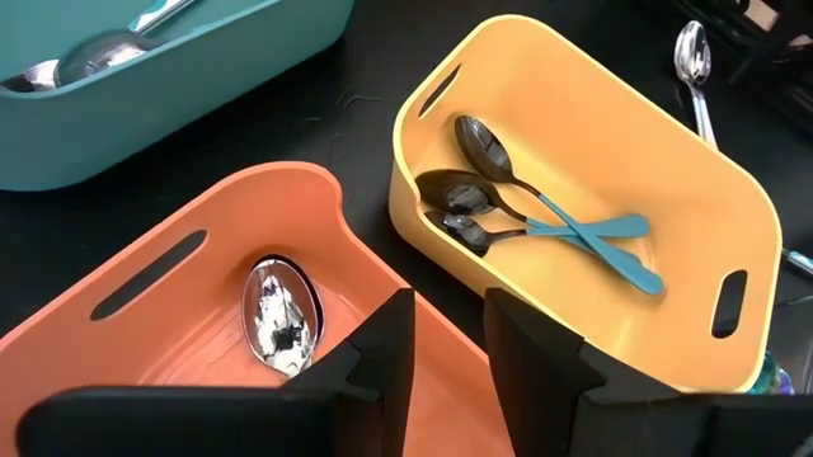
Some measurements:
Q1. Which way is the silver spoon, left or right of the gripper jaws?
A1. left

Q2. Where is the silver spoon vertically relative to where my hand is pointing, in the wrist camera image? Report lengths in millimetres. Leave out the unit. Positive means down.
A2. 48

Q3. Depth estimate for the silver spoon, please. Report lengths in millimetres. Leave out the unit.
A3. 195

